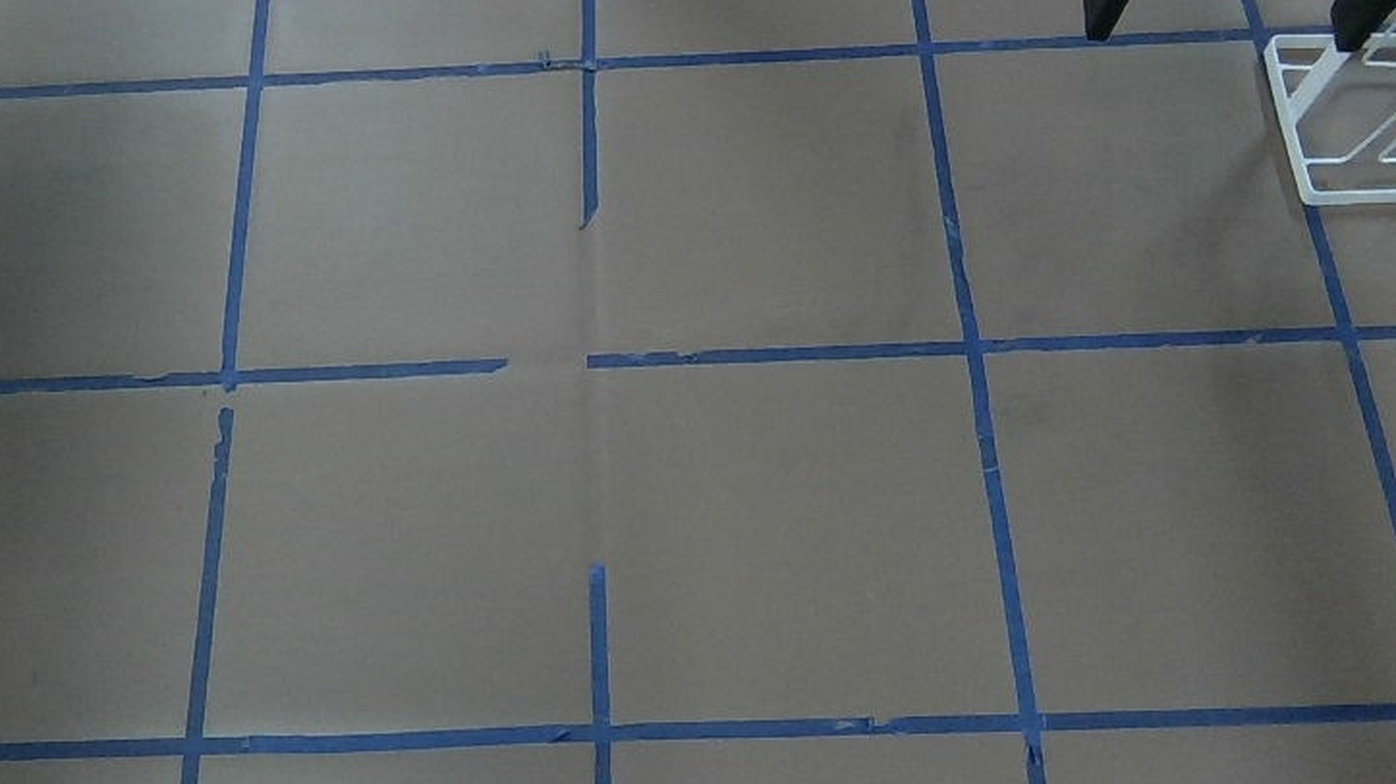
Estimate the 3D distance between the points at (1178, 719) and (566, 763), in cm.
35.1
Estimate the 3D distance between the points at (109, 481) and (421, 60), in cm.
37.6
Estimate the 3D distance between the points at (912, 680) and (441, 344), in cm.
36.6
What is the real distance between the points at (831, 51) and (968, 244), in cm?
18.0
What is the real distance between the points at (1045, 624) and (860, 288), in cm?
24.5
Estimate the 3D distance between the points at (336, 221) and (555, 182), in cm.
15.5
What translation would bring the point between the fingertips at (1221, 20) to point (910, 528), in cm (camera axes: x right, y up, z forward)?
-3.7, -22.6, 31.6
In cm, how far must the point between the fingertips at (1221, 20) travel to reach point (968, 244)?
39.6
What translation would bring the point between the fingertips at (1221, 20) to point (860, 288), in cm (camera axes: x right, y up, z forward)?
-5.2, -7.5, 38.6
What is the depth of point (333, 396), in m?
0.880
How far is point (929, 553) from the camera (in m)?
0.821
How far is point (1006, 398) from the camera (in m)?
0.860
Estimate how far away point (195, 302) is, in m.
0.919
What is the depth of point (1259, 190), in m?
0.909
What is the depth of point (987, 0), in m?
0.986
